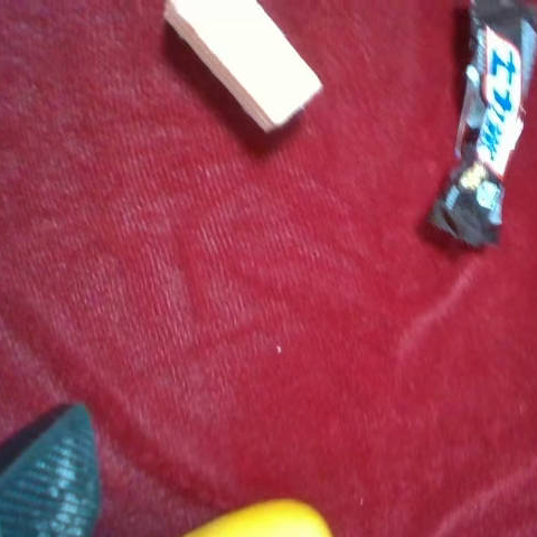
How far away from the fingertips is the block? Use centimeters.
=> 20
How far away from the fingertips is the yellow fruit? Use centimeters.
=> 19
